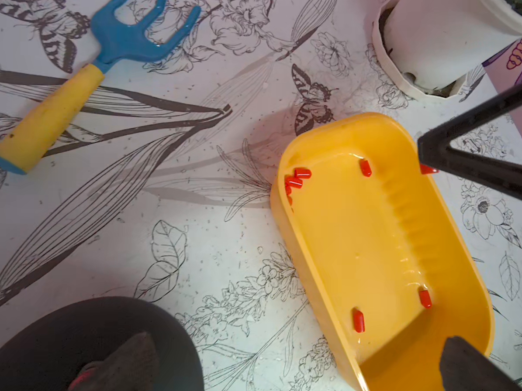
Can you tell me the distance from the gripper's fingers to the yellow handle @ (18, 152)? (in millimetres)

250 mm

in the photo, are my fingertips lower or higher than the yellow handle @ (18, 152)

lower

